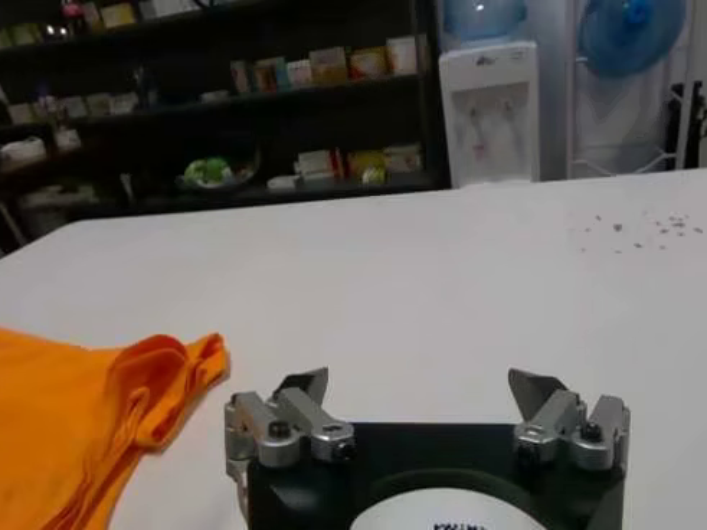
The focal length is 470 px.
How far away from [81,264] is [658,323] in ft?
2.247

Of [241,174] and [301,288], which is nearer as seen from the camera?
[301,288]

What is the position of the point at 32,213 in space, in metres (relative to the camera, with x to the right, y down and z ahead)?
(-1.618, -0.259, 2.533)

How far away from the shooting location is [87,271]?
644mm

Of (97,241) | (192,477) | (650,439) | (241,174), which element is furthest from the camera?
(241,174)

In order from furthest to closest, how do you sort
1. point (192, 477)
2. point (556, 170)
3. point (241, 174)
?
point (241, 174), point (556, 170), point (192, 477)

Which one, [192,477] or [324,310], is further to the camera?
[324,310]

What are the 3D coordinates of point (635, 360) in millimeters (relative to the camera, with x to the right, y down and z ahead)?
(185, 63, 292)

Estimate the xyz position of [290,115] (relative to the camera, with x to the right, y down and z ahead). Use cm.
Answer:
(-26.6, -63.9, 205.6)

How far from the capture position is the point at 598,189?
542mm

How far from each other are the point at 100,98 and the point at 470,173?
1734 mm

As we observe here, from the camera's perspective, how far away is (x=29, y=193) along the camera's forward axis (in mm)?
2610

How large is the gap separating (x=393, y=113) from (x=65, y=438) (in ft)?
5.803

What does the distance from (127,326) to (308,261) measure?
0.625 ft

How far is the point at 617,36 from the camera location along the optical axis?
1214 millimetres

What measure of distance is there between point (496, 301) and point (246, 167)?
74.39 inches

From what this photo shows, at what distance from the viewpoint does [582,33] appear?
133.0 cm

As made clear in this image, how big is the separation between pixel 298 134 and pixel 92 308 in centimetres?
166.6

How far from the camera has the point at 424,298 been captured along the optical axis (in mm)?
415

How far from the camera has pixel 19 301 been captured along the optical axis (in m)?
0.601

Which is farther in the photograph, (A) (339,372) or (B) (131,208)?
(B) (131,208)

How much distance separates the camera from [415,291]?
1.404 ft

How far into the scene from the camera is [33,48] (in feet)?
6.728
